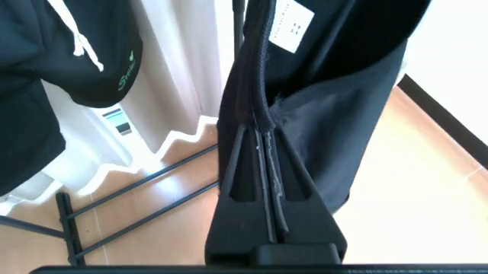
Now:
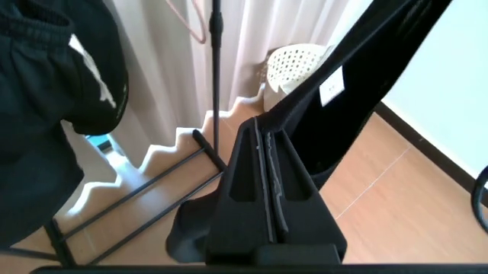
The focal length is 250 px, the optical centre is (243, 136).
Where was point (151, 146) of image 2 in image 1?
[171, 132]
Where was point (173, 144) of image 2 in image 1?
[194, 133]
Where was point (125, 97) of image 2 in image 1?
[132, 68]
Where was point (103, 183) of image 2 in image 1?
[118, 166]
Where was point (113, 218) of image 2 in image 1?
[124, 202]
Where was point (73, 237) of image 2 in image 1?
[82, 216]
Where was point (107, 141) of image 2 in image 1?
[126, 124]
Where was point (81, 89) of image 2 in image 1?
[44, 32]
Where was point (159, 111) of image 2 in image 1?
[179, 93]
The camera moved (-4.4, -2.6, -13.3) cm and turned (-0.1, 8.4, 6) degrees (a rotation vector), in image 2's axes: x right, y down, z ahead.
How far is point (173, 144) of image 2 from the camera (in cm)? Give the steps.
Same point in image 1: (194, 133)
Lens distortion: small
Without the rotation = (194, 133) rotated by (0.1, -8.4, -6) degrees = (155, 140)
Parallax in x = 155 - 173 = -18 px
Pixels from centre = 155 - 243 = -88 px
Depth = (focal length × move right - pixels from centre × move ahead) / parallax = (250 × (-4.4) - (-88) × (-13.3)) / (-18) = (-1100 - 1170.4) / (-18) = -2270.4 / (-18) = 126.1 cm
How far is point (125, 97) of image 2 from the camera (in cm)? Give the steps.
Same point in image 1: (132, 68)
Lens distortion: small
Without the rotation = (132, 68) rotated by (0.1, -8.4, -6) degrees = (77, 77)
Parallax in x = 77 - 125 = -48 px
Pixels from centre = 77 - 243 = -166 px
Depth = (focal length × move right - pixels from centre × move ahead) / parallax = (250 × (-4.4) - (-166) × (-13.3)) / (-48) = (-1100 - 2207.8) / (-48) = -3307.8 / (-48) = 68.9 cm
